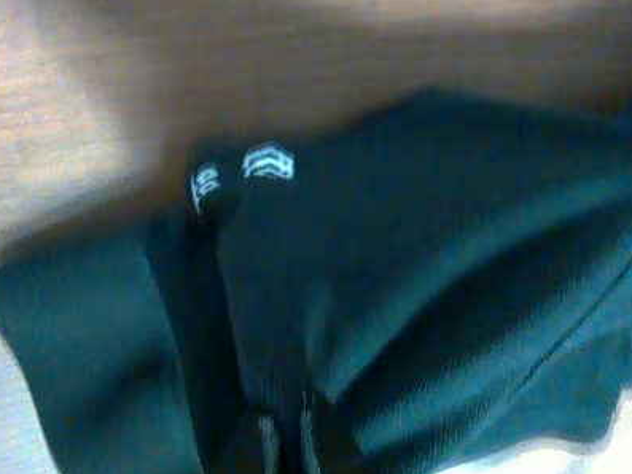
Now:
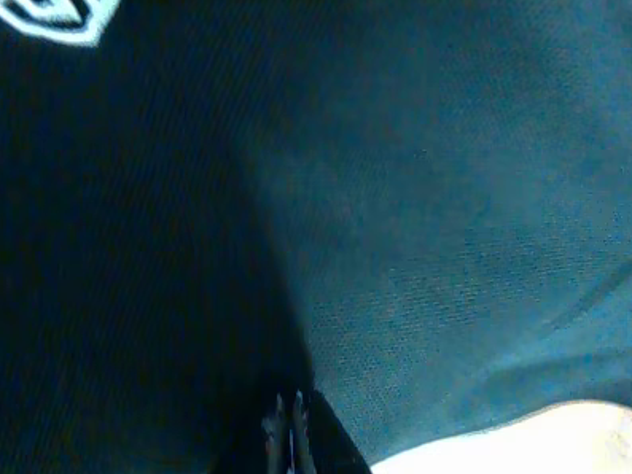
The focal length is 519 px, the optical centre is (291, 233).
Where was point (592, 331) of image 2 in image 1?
[533, 389]
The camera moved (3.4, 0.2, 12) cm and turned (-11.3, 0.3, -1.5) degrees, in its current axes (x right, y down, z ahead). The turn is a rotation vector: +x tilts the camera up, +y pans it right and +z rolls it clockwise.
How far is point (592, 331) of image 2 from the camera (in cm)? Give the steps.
Match in image 1: (533, 389)
Lens distortion: small
Without the rotation = (533, 389) rotated by (11.3, -0.3, 1.5) degrees = (518, 288)
Disparity in x = 518 - 592 = -74 px
Pixels from centre = 518 - 291 = 227 px
Depth = (focal length · move right - pixels from centre · move ahead) / disparity = (519 · 3.4 - 227 · 12) / (-74) = (1764.6 - 2724) / (-74) = -959.4 / (-74) = 13.0 cm
